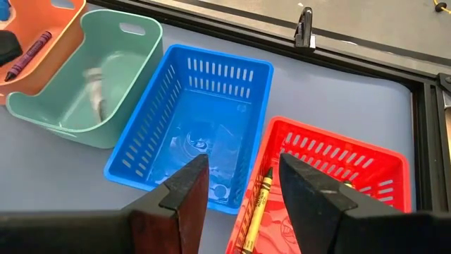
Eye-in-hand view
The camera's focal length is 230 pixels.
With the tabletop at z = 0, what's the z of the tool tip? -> 123 millimetres
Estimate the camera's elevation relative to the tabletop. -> 227 millimetres
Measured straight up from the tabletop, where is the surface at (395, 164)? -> 52 millimetres
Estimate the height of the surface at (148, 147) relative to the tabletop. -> 20 millimetres
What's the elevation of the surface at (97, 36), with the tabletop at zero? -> 38 millimetres
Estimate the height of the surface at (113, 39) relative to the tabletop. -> 29 millimetres
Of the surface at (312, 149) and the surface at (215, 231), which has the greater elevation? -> the surface at (312, 149)
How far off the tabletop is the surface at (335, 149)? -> 45 millimetres
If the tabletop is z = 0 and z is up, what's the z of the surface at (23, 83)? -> 59 millimetres
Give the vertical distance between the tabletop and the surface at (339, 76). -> 0 millimetres
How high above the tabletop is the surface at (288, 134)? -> 45 millimetres
